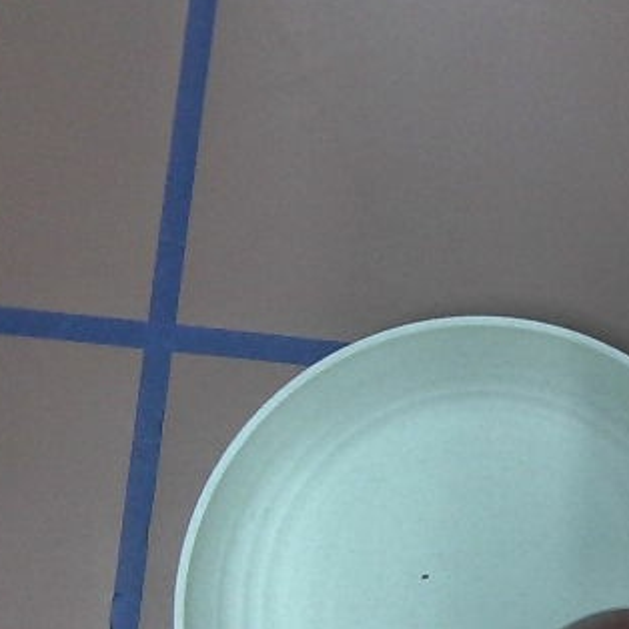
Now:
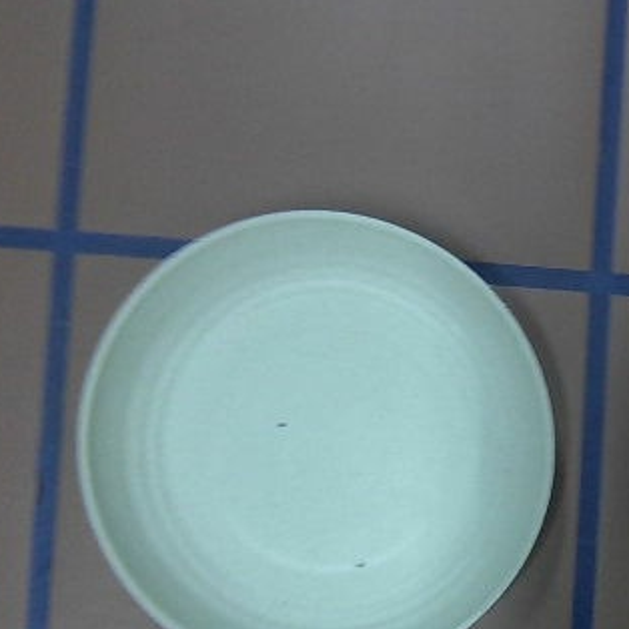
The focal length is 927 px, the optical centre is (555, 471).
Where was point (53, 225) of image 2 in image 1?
[144, 316]
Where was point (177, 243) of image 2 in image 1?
[303, 345]
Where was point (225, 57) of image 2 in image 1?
[368, 115]
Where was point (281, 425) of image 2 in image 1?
[423, 576]
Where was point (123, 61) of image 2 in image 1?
[241, 114]
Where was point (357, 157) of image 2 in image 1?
[528, 244]
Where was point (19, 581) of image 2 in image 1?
out of view
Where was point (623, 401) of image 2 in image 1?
out of view
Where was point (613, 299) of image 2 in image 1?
out of view
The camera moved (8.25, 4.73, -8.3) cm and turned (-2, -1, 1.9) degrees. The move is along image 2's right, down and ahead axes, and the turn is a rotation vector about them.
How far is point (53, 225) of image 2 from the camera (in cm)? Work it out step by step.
Same point in image 1: (144, 316)
Lens distortion: small
With the camera's turn undone = (144, 316) rotated by (2, 1, -1.9) degrees = (155, 297)
Disparity in x = 155 - 53 = 102 px
Pixels from centre = 155 - 555 = -400 px
Depth = (focal length × move right - pixels from centre × move ahead) / disparity = (927 × 8.25 - (-400) × (-8.3)) / 102 = (7647.75 - 3320) / 102 = 4327.75 / 102 = 42.4 cm
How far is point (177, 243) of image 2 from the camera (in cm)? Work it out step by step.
Same point in image 1: (303, 345)
Lens distortion: small
With the camera's turn undone = (303, 345) rotated by (2, 1, -1.9) degrees = (314, 321)
Disparity in x = 314 - 177 = 137 px
Pixels from centre = 314 - 555 = -241 px
Depth = (focal length × move right - pixels from centre × move ahead) / disparity = (927 × 8.25 - (-241) × (-8.3)) / 137 = (7647.75 - 2000.3) / 137 = 5647.45 / 137 = 41.2 cm
